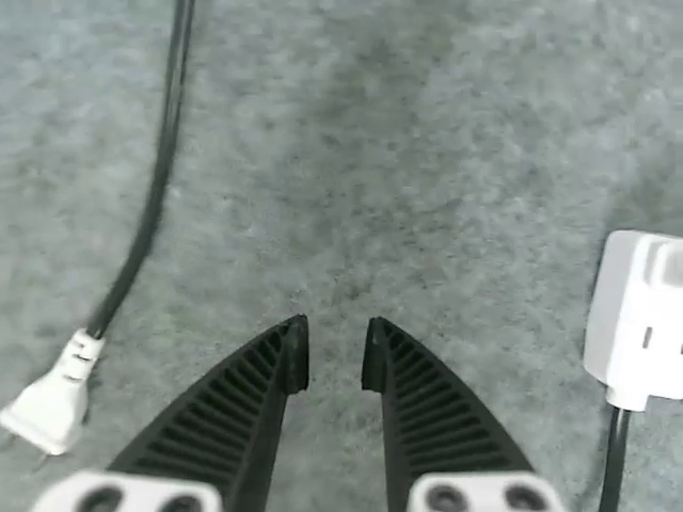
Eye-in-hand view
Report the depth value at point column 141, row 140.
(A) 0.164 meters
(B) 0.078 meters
(A)
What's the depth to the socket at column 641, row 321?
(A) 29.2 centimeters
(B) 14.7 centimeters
(B)
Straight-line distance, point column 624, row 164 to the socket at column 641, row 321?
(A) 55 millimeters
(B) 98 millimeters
(A)
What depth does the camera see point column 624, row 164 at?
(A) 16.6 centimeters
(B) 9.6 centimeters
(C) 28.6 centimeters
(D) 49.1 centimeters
(A)
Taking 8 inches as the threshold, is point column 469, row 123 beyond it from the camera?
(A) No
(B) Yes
(A)
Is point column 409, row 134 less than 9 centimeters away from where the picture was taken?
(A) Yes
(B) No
(B)
